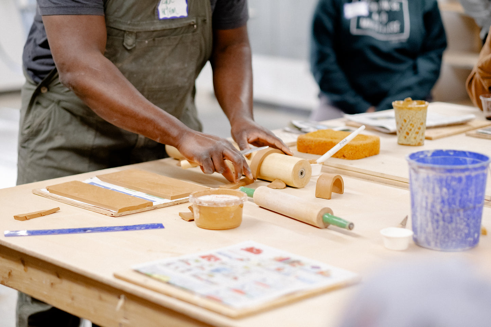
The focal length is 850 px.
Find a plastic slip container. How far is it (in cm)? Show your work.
Position in the image: (217, 208)
Opposite edges: (193, 208), (243, 206)
Apparent size = sqrt((243 - 193)^2 + (208 - 206)^2) = 50 px
True size: about 9.1 cm
Distance from the camera = focal length * true size / apparent size = 850 * 9.1 / 50 = 154.7 cm
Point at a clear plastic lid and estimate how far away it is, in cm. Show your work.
Position in the image: (217, 197)
Opposite edges: (189, 198), (247, 197)
Apparent size = sqrt((247 - 189)^2 + (198 - 197)^2) = 58 px
True size: about 10.8 cm
Distance from the camera = focal length * true size / apparent size = 850 * 10.8 / 58 = 158.3 cm
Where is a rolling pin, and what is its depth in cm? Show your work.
Position in the image: (295, 207)
Opposite edges: (239, 188), (353, 227)
Apparent size = sqrt((353 - 239)^2 + (227 - 188)^2) = 120 px
True size: about 22.6 cm
Distance from the camera = focal length * true size / apparent size = 850 * 22.6 / 120 = 160.1 cm
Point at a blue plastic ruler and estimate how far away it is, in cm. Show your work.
Position in the image: (81, 229)
Opposite edges: (3, 233), (162, 226)
Apparent size = sqrt((162 - 3)^2 + (233 - 226)^2) = 159 px
True size: about 29.0 cm
Distance from the camera = focal length * true size / apparent size = 850 * 29.0 / 159 = 155.0 cm
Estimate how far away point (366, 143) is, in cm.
202.3
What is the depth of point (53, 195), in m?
1.740
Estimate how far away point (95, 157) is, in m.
2.167
